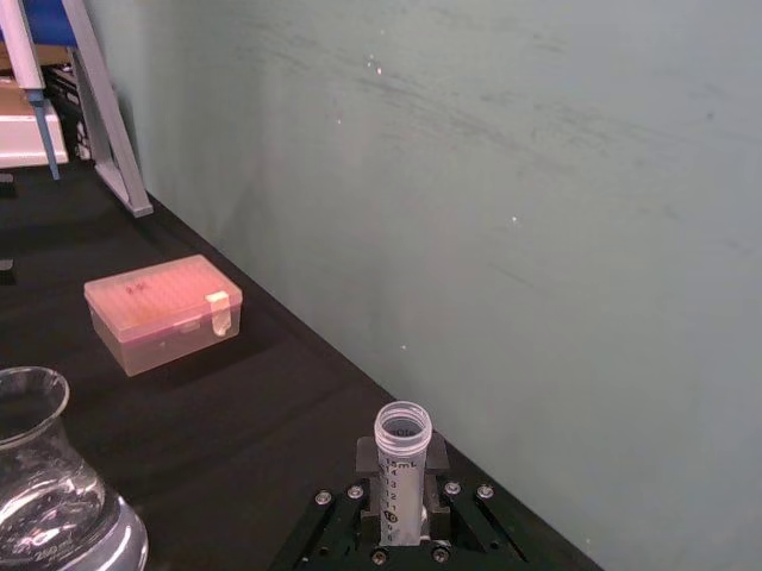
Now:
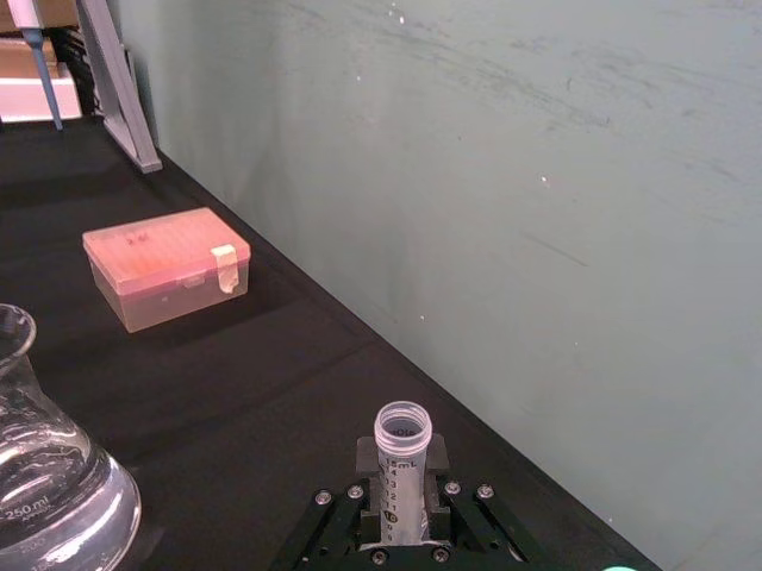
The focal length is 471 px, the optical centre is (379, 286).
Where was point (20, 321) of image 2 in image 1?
[54, 383]
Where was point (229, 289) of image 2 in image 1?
[222, 332]
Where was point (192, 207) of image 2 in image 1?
[186, 254]
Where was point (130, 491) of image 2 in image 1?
[138, 529]
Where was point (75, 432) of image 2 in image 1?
[94, 477]
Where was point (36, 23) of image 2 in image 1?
[38, 84]
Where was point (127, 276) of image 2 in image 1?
[128, 324]
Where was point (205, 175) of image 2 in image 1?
[189, 209]
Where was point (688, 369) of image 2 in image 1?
[652, 395]
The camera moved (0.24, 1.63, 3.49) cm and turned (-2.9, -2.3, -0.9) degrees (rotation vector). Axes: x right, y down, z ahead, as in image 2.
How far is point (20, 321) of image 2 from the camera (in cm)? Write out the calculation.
Same point in image 1: (54, 383)
Lens distortion: small
Without the rotation = (54, 383) rotated by (2.9, 2.3, 0.9) degrees = (83, 351)
Shift in x = 83 - 20 = 63 px
Pixels from centre = 83 - 379 = -296 px
Depth = (focal length · move right - pixels from centre · move ahead) / shift = (471 · 0.24 - (-296) · 3.49) / 63 = (113.04 - (-1033.04)) / 63 = 1146.08 / 63 = 18.2 cm
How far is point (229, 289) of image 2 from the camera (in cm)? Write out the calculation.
Same point in image 1: (222, 332)
Lens distortion: small
Without the rotation = (222, 332) rotated by (2.9, 2.3, 0.9) degrees = (243, 305)
Shift in y = 305 - 289 = 16 px
Pixels from centre = 305 - 286 = 19 px
Depth = (focal length · move down - pixels from centre · move ahead) / shift = (471 · 1.63 - 19 · 3.49) / 16 = (767.73 - 66.31) / 16 = 701.42 / 16 = 43.8 cm
